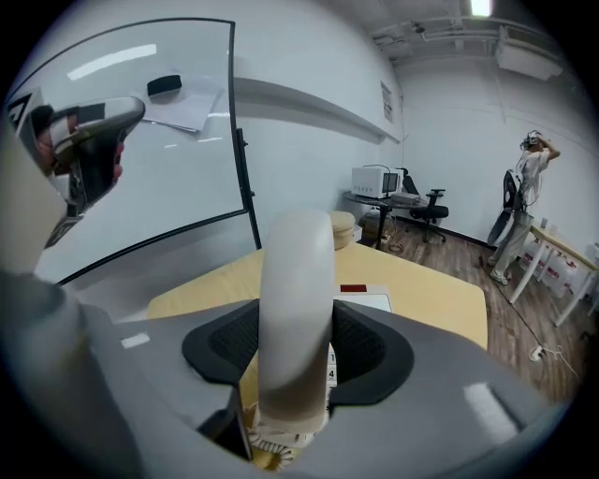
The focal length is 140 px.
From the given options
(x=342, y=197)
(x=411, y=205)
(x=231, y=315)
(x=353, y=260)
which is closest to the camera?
(x=231, y=315)

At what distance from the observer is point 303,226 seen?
9.4cm

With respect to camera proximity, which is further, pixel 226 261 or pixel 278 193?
pixel 278 193

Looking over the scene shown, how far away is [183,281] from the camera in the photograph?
0.688 meters

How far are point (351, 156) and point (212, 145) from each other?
1.387 meters

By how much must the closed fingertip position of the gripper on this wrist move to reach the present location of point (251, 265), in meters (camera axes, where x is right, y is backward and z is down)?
(-0.131, -0.282, 0.030)

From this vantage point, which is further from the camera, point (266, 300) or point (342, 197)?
point (342, 197)

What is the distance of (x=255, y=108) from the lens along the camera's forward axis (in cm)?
67.1

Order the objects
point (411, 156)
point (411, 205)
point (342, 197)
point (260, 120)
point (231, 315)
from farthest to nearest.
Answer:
1. point (411, 156)
2. point (342, 197)
3. point (411, 205)
4. point (260, 120)
5. point (231, 315)

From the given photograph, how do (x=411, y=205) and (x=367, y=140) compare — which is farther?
(x=367, y=140)

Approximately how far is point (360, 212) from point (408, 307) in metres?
1.701

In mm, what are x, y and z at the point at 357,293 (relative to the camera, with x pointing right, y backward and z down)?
(87, -197, 86)

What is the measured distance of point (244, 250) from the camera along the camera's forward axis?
90.0 cm

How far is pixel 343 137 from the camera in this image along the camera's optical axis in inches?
47.25

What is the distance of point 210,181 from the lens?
17.11 inches

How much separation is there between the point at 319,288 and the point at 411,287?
303 millimetres

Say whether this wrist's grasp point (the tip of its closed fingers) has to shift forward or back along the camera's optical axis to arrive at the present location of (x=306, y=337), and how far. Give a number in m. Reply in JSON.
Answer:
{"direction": "back", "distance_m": 0.033}

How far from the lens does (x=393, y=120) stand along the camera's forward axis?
5.025 ft

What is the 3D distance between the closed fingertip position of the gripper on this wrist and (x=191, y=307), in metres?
0.305

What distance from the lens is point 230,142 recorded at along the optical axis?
1.412 ft

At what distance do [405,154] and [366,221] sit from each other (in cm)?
163.3

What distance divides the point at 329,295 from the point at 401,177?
1529 mm

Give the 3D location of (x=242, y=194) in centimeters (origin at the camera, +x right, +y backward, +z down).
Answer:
(-22.3, -52.5, -16.6)

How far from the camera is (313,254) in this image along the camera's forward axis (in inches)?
3.47

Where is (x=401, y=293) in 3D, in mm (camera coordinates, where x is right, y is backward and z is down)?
(216, -249, 121)

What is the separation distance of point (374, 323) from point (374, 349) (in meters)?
0.013

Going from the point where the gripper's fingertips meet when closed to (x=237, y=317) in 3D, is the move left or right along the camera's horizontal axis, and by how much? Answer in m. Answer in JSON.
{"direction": "left", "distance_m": 0.025}
